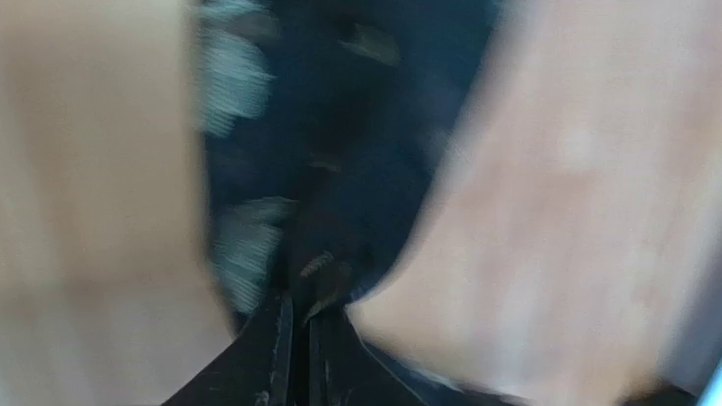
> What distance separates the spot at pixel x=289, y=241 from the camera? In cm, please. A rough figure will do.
14
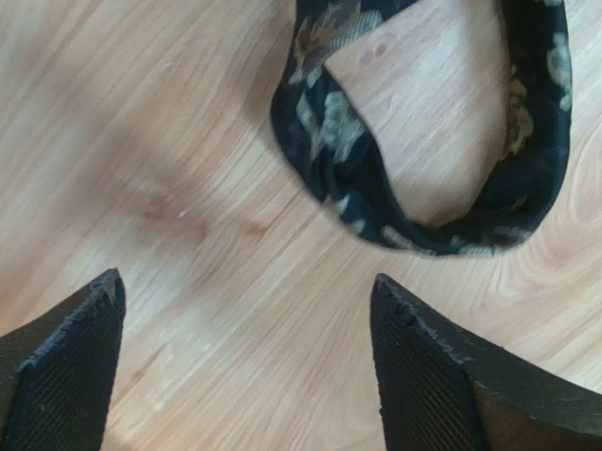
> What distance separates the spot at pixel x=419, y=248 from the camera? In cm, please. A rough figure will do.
22
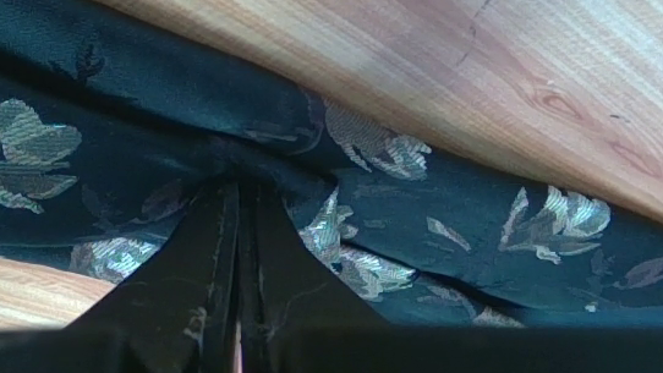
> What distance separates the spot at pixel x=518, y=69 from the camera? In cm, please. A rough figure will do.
13
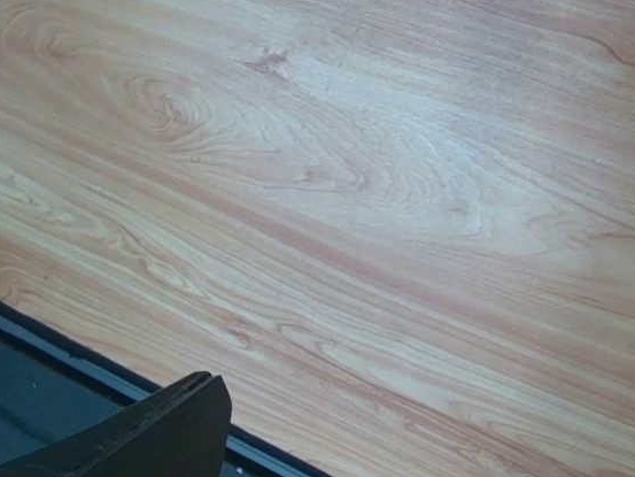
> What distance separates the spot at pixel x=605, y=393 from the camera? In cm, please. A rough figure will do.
30
